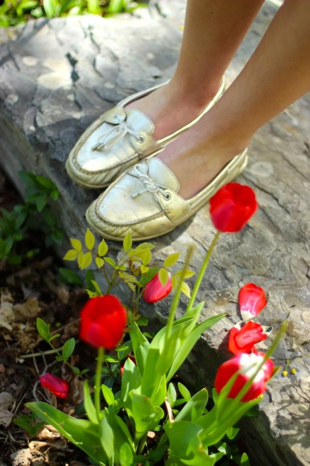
[request] Across, is the red tulip at (245,374) bigger than 4 centimetres? True or false?
[reply] true
[request] Of the two, the tulip stem at (202,270) and the shoe lace bow at (114,136), which is closest to the camera? Use a full sentence.
[reply] Of the tulip stem at (202,270) and the shoe lace bow at (114,136), nearest the camera position is the tulip stem.
[request] open gripper how much for the gold boat shoe at (152,200)? A rough figure will do. Use a full sentence.
[reply] Edge to edge, the gold boat shoe at (152,200) spans 10 centimetres.
[request] which is nearer, the red tulip at (245,374) or the tulip leaf at (192,342)
Use a full sentence.
[reply] The red tulip at (245,374) and the tulip leaf at (192,342) differ in depth, and the closer of them is the red tulip.
